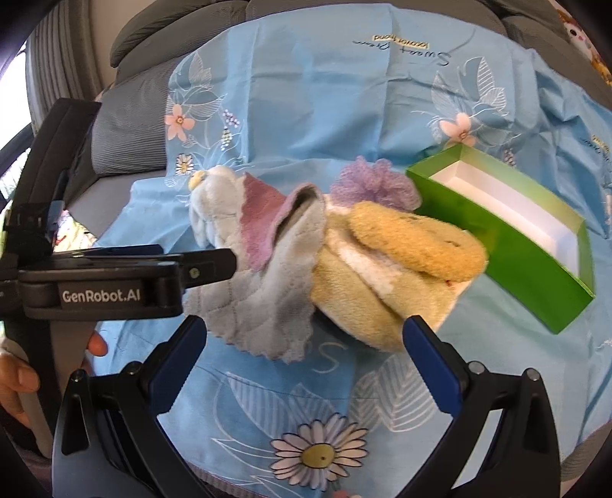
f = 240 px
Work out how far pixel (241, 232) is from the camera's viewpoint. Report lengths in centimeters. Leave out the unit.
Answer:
23.9
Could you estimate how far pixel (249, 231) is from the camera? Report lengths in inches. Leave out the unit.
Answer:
9.4
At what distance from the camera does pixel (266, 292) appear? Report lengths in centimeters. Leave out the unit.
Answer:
17.5
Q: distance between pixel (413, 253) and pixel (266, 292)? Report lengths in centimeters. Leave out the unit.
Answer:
10.9
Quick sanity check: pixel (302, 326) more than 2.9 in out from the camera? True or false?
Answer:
true
